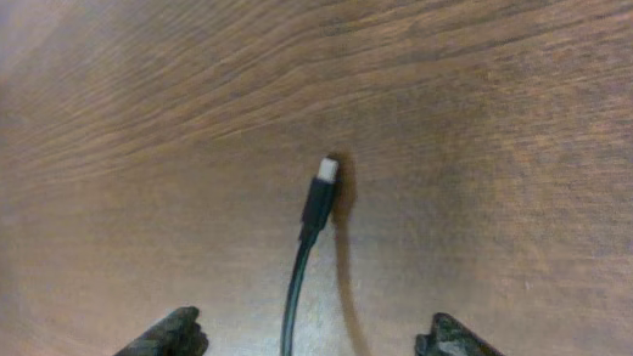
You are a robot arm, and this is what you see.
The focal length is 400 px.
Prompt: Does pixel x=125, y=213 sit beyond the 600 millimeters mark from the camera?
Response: No

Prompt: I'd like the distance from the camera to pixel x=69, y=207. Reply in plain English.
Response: About 322 millimeters.

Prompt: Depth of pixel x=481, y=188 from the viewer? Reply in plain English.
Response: I'd say 120 millimeters.

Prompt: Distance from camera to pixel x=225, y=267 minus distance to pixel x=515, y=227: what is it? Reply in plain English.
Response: 90 millimeters behind.

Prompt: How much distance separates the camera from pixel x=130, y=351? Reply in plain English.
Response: About 69 millimeters.

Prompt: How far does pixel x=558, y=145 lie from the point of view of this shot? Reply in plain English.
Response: Roughly 106 millimeters.

